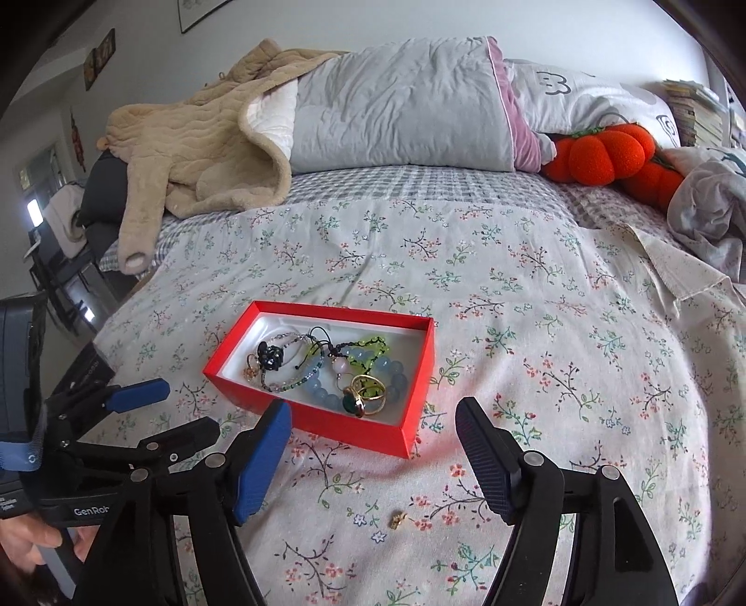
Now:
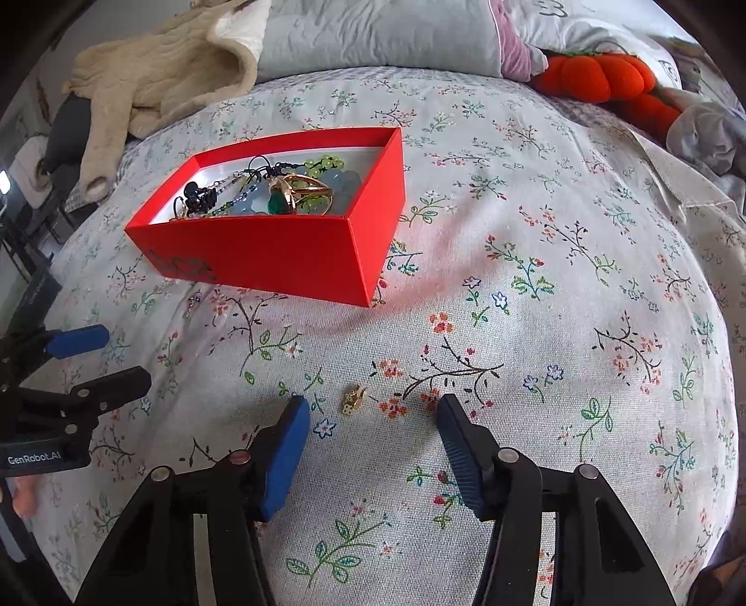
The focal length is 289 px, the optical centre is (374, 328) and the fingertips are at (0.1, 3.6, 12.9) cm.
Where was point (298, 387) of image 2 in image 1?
[360, 511]
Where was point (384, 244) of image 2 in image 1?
[419, 410]
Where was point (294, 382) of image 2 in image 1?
[358, 508]
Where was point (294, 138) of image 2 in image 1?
[347, 311]
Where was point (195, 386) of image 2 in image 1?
[283, 507]
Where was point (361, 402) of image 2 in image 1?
[403, 521]
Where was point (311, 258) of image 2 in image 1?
[372, 437]
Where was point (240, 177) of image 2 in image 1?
[303, 341]
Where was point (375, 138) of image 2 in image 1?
[413, 323]
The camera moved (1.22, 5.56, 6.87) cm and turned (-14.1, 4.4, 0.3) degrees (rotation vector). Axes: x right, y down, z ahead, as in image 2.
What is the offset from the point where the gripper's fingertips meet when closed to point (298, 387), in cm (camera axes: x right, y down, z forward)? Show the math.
Same point in image 1: (360, 511)
Lens distortion: large, but it mostly cancels out here
Without the rotation = (360, 511) rotated by (14.1, -4.4, -0.3) degrees = (341, 424)
Shift in x = 341 − 298 = 43 px
Pixels from centre = 341 − 374 = -33 px
Depth = (focal length × move right − pixels from centre × move ahead) ÷ shift = (289 × 1.22 − (-33) × 6.87) ÷ 43 = (352.58 − (-226.71)) ÷ 43 = 579.29 ÷ 43 = 13.5 cm
Right of the camera ≈ -3.7 cm
Down from the camera ≈ 2.9 cm
Offset = (right, down, depth) − fingertips = (-3.7, 2.9, 13.5) − (0.1, 3.6, 12.9) = (-3.8, -0.7, 0.6) cm
Is that point where the fingertips would close? maybe
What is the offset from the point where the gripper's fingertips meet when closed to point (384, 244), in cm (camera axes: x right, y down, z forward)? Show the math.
Same point in image 1: (419, 410)
Lens distortion: too large to triangulate
Depth ≈ 15.1 cm
Right of the camera ≈ 0.5 cm
Down from the camera ≈ -4.6 cm
Offset = (right, down, depth) − fingertips = (0.5, -4.6, 15.1) − (0.1, 3.6, 12.9) = (0.4, -8.2, 2.2) cm
Is that point where the fingertips would close? no
